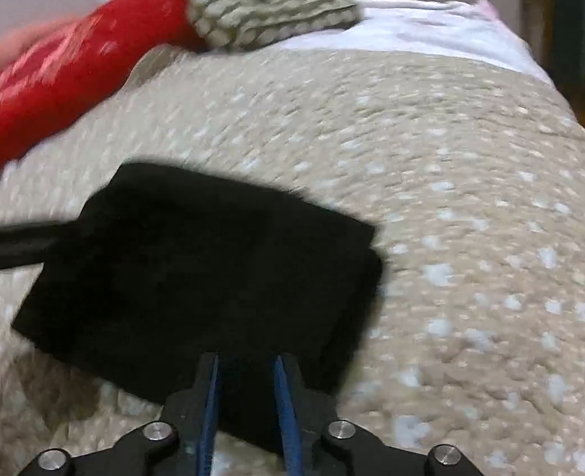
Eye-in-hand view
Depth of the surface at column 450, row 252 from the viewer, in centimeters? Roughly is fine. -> around 21 centimeters
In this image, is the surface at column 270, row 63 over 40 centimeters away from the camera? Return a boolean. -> true
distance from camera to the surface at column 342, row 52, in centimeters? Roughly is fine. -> around 55 centimeters
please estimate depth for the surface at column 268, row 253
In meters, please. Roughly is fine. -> around 0.17 meters
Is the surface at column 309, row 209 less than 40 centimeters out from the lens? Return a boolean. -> true
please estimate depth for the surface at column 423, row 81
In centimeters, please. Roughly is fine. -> around 42 centimeters
